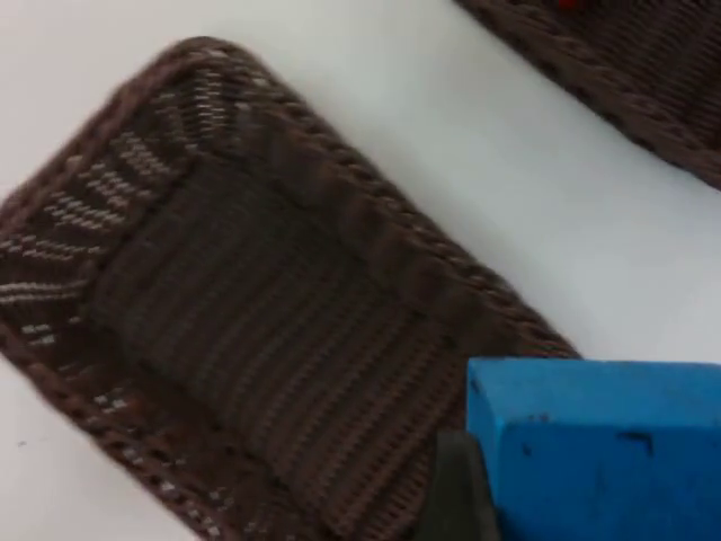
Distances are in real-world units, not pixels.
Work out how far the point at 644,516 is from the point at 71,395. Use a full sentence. The Euclidean distance from the point at 644,516 to the point at 71,395 measures 29.3 cm.
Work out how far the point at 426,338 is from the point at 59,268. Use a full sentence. The Euclidean distance from the point at 426,338 to the point at 59,268 measures 20.4 cm.
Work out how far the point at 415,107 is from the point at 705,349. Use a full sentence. The Euclidean distance from the point at 415,107 to the point at 705,349 measures 23.1 cm.
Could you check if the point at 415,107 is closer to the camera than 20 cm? No.
